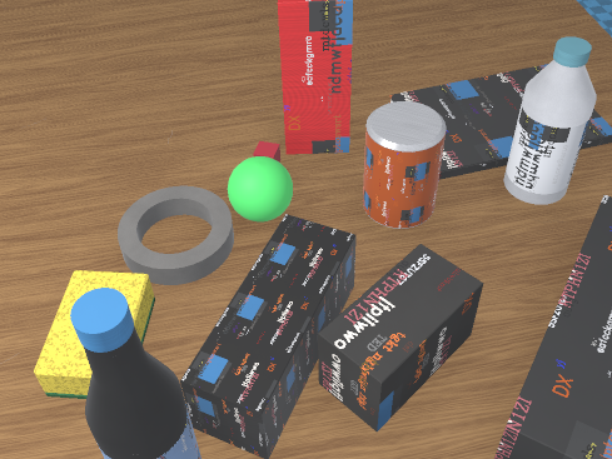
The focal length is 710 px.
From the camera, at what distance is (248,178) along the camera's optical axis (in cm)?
68.5

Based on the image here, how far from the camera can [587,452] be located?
49.8cm

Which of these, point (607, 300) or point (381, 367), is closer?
point (381, 367)

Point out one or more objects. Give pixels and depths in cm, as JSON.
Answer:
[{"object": "can", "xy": [402, 163], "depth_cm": 65.0}, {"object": "bottle", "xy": [137, 409], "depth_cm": 40.5}, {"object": "box", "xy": [316, 58], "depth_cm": 70.8}]

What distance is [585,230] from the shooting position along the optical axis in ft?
2.334

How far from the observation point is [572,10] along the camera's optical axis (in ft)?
3.274

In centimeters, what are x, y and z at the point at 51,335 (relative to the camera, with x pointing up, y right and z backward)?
(-9.0, -21.5, -59.1)

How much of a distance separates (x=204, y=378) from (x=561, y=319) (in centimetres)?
28.5

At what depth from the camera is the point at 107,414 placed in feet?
1.333

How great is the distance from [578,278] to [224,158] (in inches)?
15.62

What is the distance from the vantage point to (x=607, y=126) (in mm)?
802

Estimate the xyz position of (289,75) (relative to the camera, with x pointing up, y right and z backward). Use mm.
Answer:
(159, -17, -723)

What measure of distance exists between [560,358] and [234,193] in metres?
0.329

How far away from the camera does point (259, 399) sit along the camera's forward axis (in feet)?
1.667

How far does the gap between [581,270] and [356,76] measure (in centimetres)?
41.1

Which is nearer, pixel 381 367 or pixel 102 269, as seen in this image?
pixel 381 367

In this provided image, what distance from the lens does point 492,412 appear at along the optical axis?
579mm
